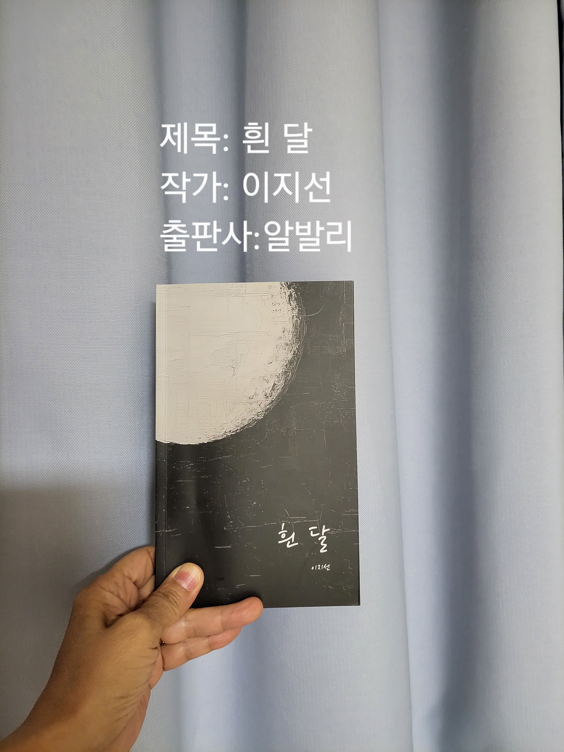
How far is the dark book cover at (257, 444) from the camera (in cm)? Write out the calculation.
Endpoints: (266, 283), (266, 606)
Physical span ≈ 20.6 cm
Apparent span = 606 - 283 = 323 px
Focal length ≈ 520 px
Depth = focal length * physical span / apparent span = 520 * 20.6 / 323 = 33.2 cm
